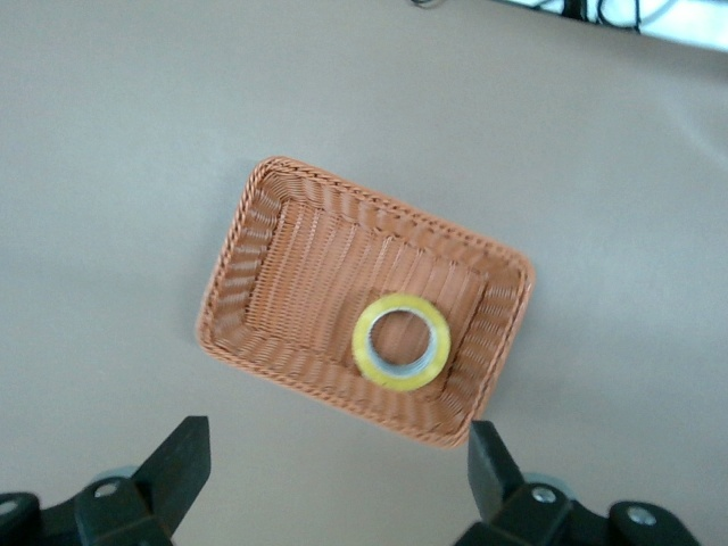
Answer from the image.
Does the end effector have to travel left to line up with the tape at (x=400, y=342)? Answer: Nope
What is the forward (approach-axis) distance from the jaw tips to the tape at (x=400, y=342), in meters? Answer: 0.40 meters
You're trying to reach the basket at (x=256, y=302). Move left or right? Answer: Left
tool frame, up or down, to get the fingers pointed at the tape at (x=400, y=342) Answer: Down
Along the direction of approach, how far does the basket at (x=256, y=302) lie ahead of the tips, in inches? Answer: 16 inches
